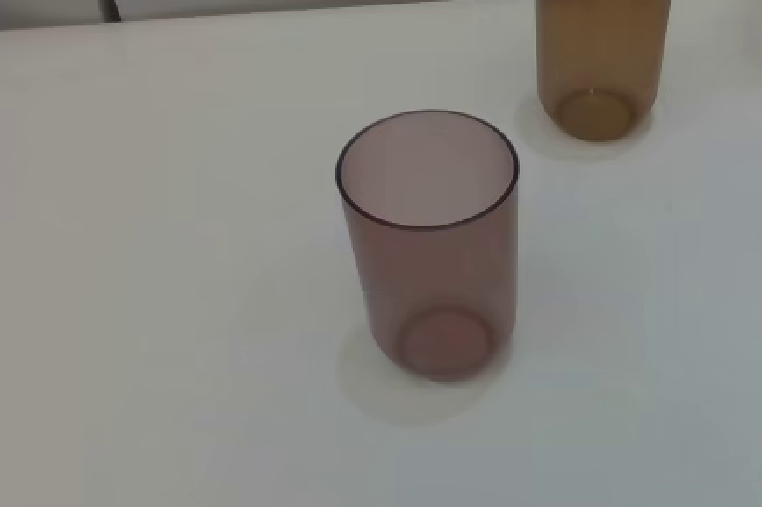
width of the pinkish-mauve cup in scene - 2.4 inches
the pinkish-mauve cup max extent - 4.1 inches
